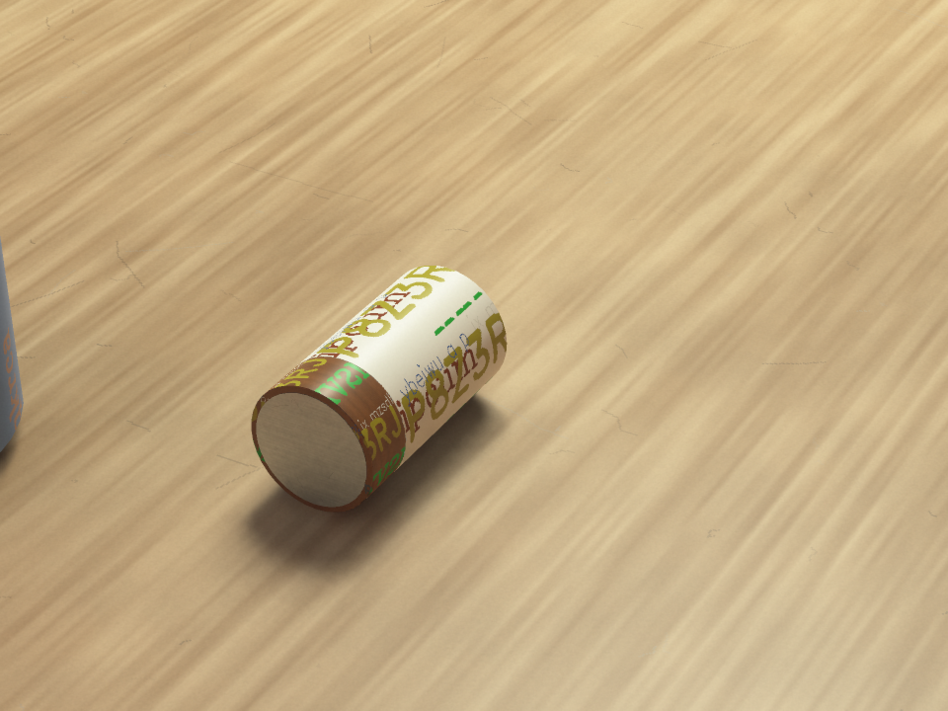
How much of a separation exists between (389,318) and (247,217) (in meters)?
0.121

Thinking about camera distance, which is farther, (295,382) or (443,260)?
(443,260)

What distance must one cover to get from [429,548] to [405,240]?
0.139 metres

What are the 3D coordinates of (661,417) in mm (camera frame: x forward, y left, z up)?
(588, -45, -15)

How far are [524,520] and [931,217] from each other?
178 mm

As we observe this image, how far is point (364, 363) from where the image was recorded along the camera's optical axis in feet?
1.806

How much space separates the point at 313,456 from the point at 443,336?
4.3 cm

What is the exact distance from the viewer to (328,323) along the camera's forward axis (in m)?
0.627

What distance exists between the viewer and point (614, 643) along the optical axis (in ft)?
1.693

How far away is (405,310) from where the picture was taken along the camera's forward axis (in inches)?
22.38

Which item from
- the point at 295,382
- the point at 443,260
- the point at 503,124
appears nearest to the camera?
the point at 295,382

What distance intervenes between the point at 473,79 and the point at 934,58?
0.142 meters

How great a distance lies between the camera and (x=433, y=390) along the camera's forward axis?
0.560 m

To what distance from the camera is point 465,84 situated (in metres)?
0.743

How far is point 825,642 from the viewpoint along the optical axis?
51.5 centimetres

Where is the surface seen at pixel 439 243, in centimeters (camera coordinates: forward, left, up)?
(66.1, 0.9, 3.0)

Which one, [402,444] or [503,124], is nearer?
[402,444]

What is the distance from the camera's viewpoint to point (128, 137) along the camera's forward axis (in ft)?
2.353

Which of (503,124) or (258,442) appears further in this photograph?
(503,124)

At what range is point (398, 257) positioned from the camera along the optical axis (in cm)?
65.5

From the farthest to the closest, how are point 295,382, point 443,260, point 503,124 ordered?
point 503,124
point 443,260
point 295,382

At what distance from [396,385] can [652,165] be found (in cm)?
17.2

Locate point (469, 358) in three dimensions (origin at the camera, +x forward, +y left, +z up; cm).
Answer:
(57.2, 0.1, -0.1)
